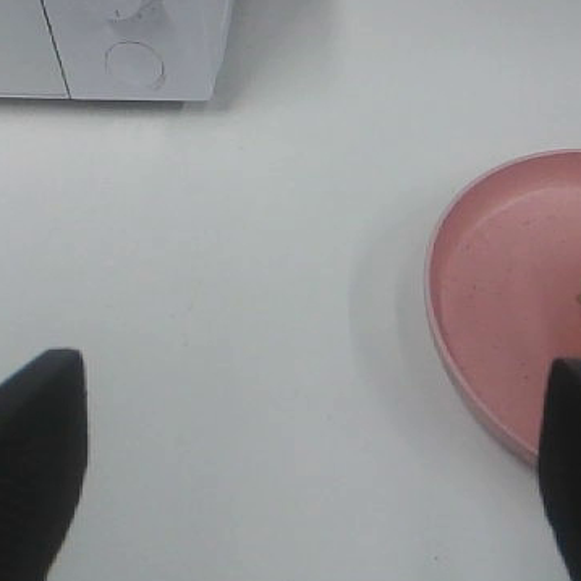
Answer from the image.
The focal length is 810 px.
[request] If the gripper fingers can only open to 10 mm, is the round button @ x=131, y=60 narrow enough to fit between them? Answer yes or no.
[reply] No.
[request] To put the round button @ x=131, y=60 where the pink plate @ x=520, y=238 is, should it go right or left in the photo?
[reply] Right.
[request] For moving the pink plate @ x=520, y=238 to the round button @ x=131, y=60, state the direction in the image: up or down.
[reply] Up.
